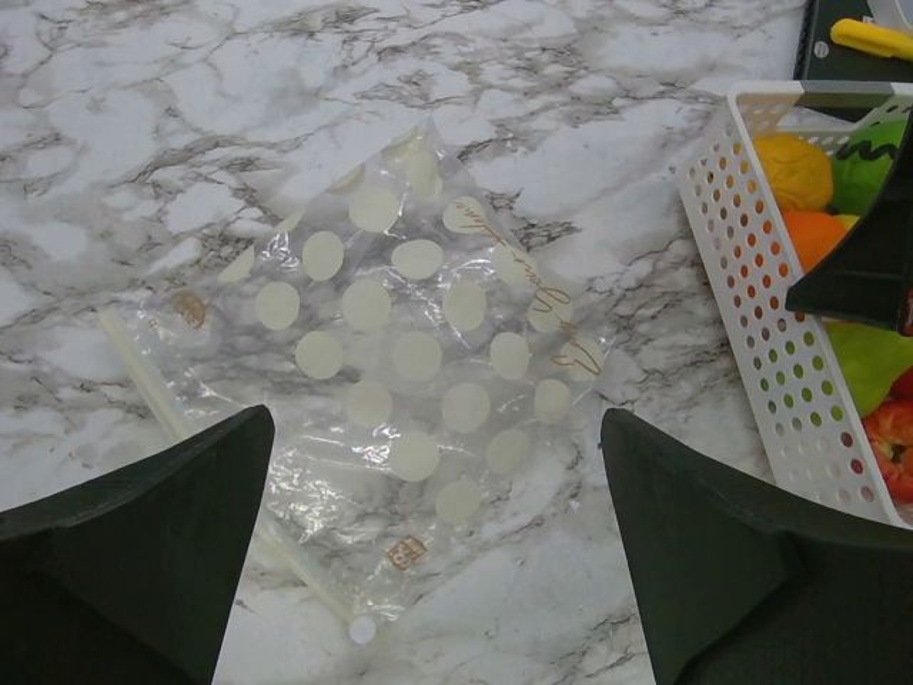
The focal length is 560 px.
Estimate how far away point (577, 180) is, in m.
0.458
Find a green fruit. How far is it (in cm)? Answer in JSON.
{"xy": [863, 160], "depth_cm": 39.4}
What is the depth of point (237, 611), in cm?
33.9
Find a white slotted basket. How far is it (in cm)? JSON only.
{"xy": [819, 453], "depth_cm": 32.8}
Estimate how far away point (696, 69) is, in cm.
50.7
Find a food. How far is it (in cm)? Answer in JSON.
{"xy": [796, 167], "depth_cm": 38.2}
